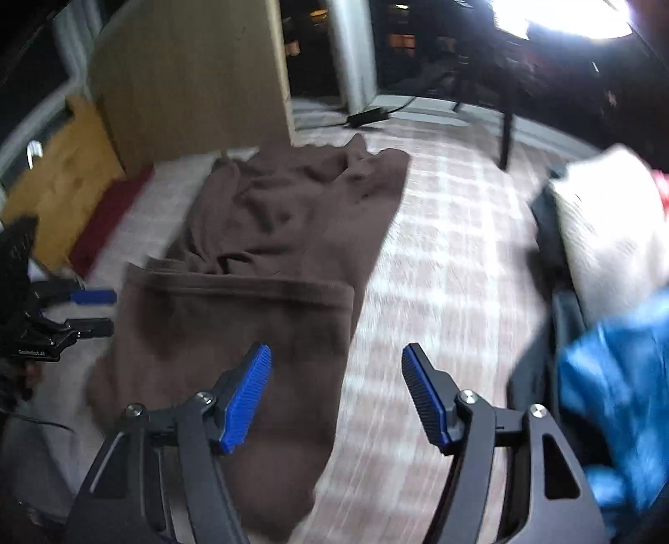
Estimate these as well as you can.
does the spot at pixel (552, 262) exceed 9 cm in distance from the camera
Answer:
Yes.
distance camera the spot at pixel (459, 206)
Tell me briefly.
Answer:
Maybe 24.4 cm.
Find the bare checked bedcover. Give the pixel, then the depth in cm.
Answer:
(452, 268), 20.9 cm
